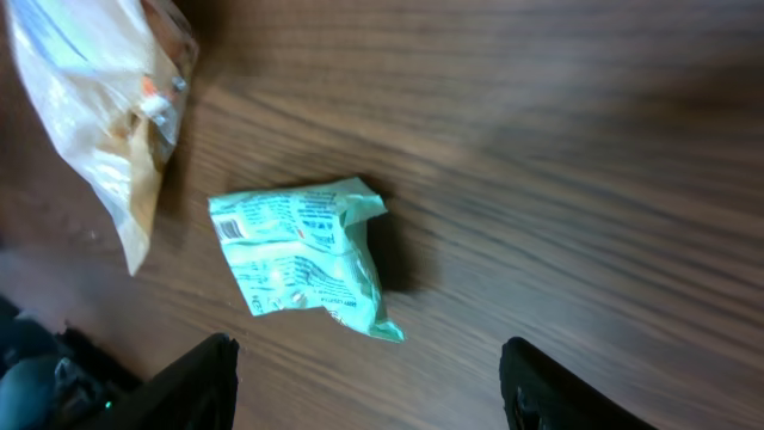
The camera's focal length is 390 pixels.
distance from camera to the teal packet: 190 mm
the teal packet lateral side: Left
